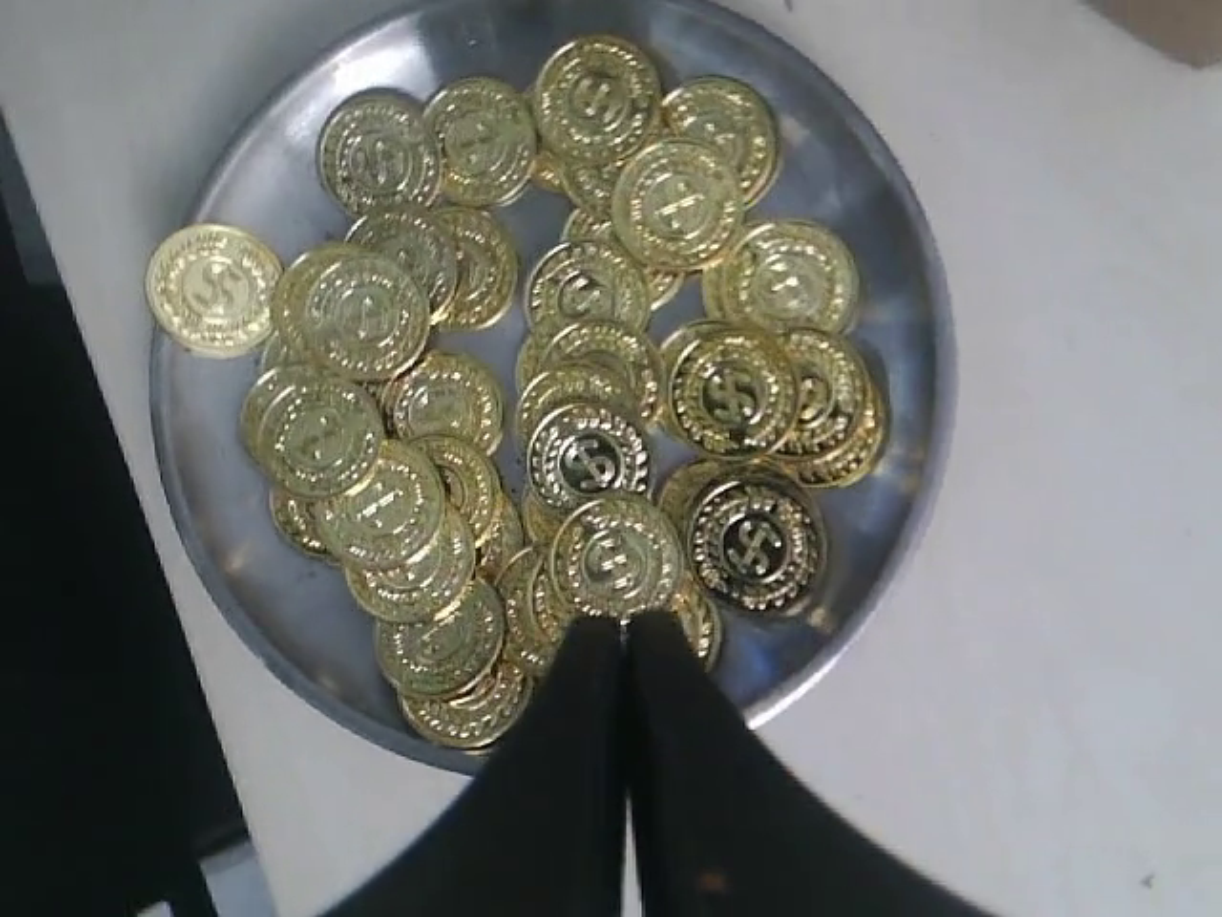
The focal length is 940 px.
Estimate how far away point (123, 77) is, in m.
0.270
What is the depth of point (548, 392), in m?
0.243
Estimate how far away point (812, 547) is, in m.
0.229
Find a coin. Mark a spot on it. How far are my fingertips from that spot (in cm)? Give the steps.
Where the fingertips would meet: at (603, 672), depth ≈ 12.0 cm
Coin: at (608, 554), depth ≈ 23.6 cm
Forward = object depth − fingertip depth = 23.6 − 12.0 = 11.6 cm
Right of the fingertips ≈ 0.1 cm
Down from the fingertips ≈ 0.1 cm
Total distance = √(forward² + right² + down²) = √(11.6² + 0.1² + 0.1²) = 11.6 cm
